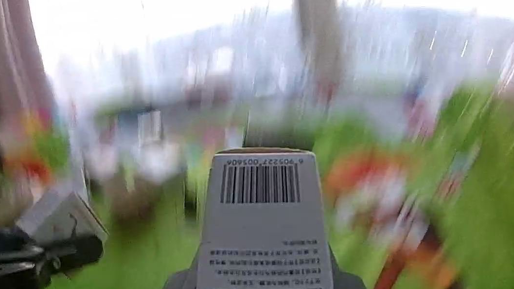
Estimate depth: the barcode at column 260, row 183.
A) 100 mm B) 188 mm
A
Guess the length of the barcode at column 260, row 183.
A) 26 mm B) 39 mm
A
